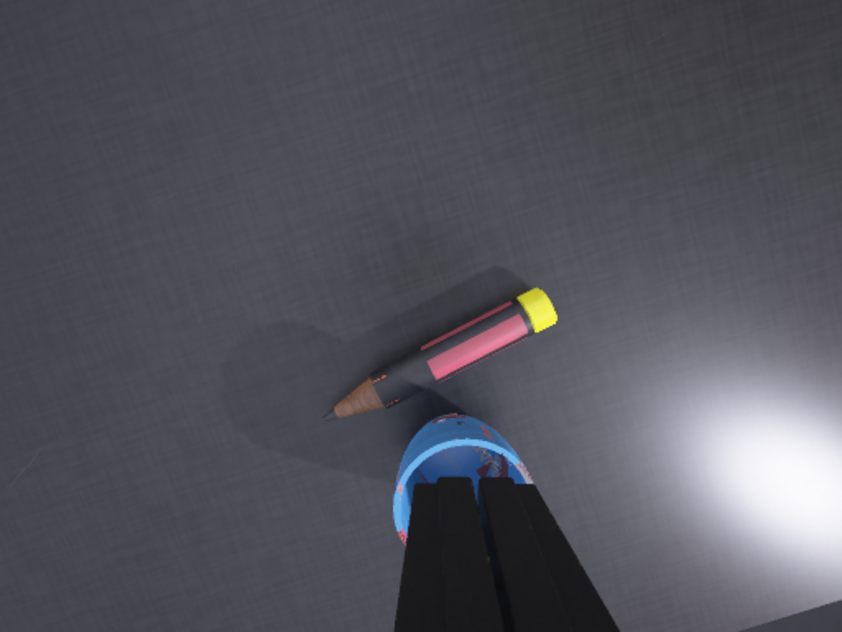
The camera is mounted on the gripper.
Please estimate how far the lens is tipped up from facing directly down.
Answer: 8°
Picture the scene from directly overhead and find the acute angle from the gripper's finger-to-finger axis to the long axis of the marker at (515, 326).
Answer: 28°
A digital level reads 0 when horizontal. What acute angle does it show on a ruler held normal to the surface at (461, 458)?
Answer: 90°
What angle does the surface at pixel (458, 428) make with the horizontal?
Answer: 86°
